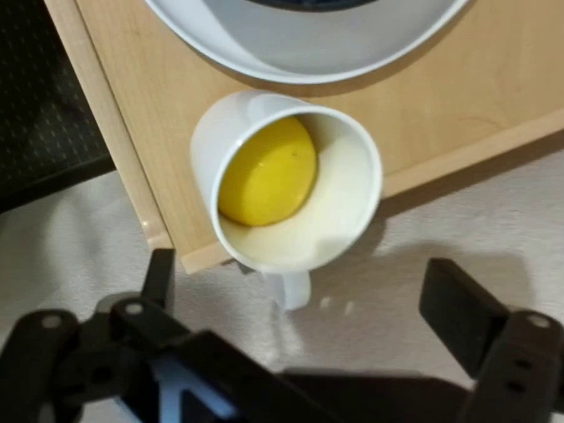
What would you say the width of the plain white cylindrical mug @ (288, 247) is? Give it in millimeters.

120mm.

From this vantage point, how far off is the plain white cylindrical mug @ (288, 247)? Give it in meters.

0.273m.

